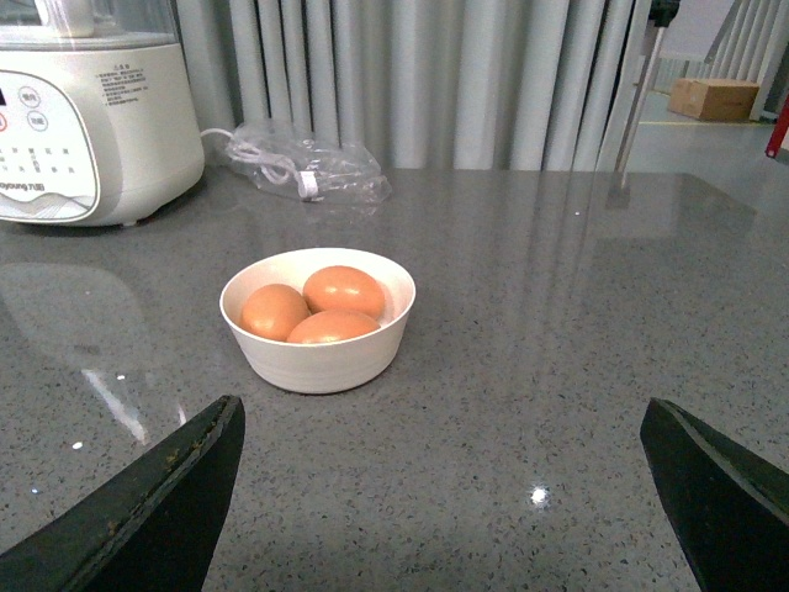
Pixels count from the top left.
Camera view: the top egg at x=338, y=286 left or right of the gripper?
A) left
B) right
A
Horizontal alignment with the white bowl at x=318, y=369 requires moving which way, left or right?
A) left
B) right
A
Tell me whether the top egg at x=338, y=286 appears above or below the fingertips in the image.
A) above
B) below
A
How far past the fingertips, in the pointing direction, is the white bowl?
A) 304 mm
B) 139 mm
B
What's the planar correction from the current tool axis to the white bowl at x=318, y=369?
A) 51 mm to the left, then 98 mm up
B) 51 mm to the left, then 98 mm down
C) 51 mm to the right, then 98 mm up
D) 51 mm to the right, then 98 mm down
B
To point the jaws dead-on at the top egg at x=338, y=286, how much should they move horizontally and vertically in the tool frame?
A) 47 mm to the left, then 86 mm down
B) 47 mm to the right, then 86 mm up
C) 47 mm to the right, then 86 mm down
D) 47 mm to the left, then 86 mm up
A
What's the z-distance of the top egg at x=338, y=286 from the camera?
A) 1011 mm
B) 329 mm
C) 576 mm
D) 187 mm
B
